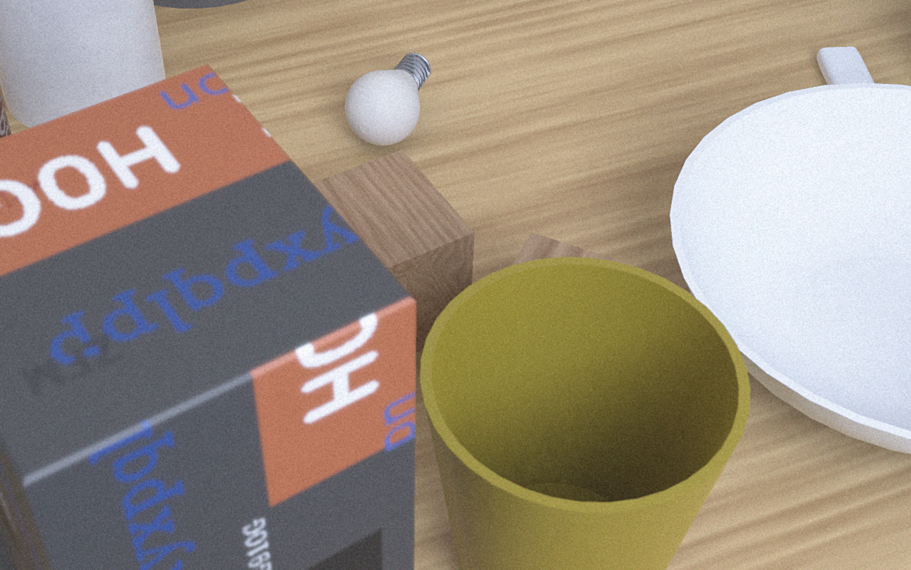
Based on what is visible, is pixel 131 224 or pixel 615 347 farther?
pixel 615 347

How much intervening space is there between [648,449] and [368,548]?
15.5cm

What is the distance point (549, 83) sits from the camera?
583mm

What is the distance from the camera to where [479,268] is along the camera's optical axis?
50.4cm

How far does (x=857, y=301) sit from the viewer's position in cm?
49.2

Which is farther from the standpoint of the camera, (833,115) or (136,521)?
(833,115)

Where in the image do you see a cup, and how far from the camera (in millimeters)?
(578,415), 413 millimeters

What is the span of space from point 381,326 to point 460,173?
1.057 ft

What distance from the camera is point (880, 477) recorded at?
0.443m

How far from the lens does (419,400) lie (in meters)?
0.460

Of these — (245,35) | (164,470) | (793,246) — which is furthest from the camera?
(245,35)

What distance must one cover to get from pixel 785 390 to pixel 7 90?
33.7 cm

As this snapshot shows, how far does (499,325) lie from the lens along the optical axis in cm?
38.3

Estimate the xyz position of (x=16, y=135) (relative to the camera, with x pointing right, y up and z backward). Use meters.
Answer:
(-0.083, 0.028, -0.250)

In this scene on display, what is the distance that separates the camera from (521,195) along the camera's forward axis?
0.533 meters

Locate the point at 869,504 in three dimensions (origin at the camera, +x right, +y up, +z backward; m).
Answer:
(0.135, -0.072, -0.435)

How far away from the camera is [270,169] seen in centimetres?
24.5

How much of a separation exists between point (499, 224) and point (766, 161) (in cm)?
10.5
